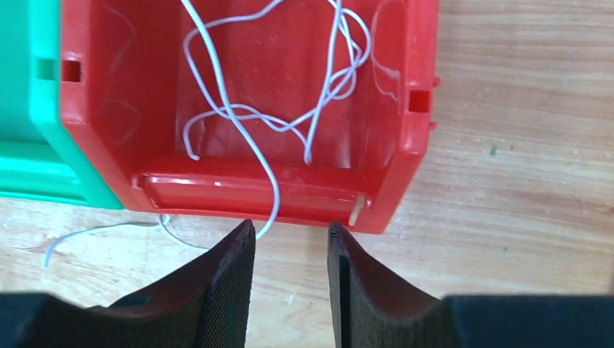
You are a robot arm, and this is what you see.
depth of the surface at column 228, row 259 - 3.9 inches
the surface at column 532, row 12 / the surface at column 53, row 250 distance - 11.3 inches
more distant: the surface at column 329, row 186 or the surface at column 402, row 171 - The surface at column 329, row 186
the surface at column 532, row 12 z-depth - 7.5 inches
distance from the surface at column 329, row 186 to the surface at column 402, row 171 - 1.5 inches
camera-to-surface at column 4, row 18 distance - 7.9 inches
